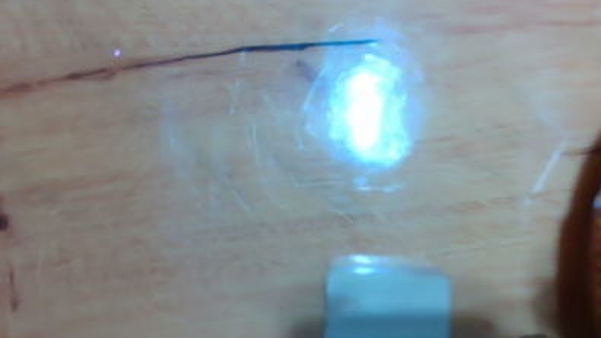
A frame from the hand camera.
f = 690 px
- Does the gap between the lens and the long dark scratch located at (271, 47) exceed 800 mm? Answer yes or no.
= no
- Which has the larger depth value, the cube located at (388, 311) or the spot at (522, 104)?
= spot at (522, 104)
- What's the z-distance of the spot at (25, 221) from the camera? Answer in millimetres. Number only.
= 330
